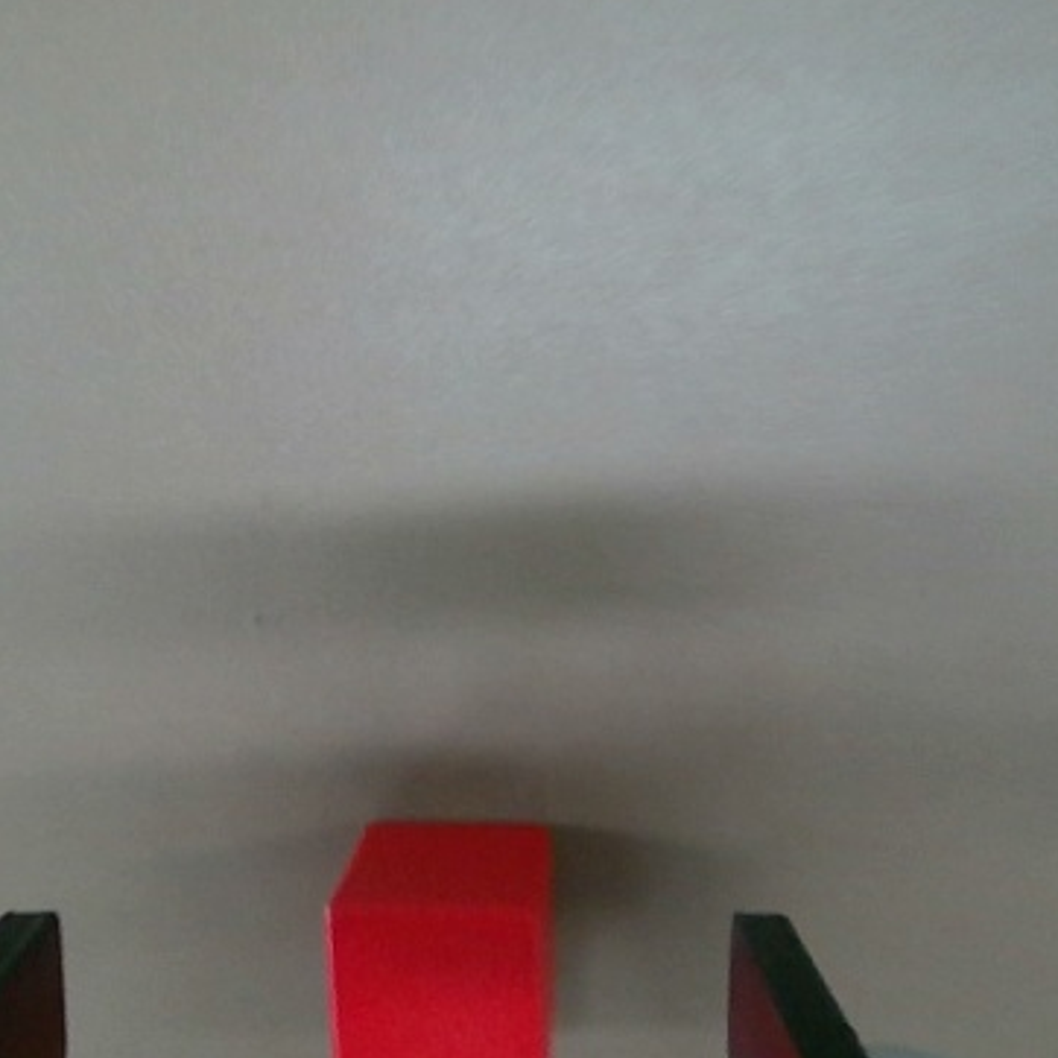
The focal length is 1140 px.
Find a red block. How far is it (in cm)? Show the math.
Location: (439, 1006)
Opposite edges: (325, 965), (553, 965)
Span in pixels = 553 − 325 = 228 px
True span ≈ 5.0 cm
Depth = focal length × true span ÷ span in pixels = 1140 × 5.0 ÷ 228 = 25.0 cm
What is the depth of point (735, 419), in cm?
27.3
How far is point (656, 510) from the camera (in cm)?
27.7
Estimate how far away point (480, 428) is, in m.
0.28
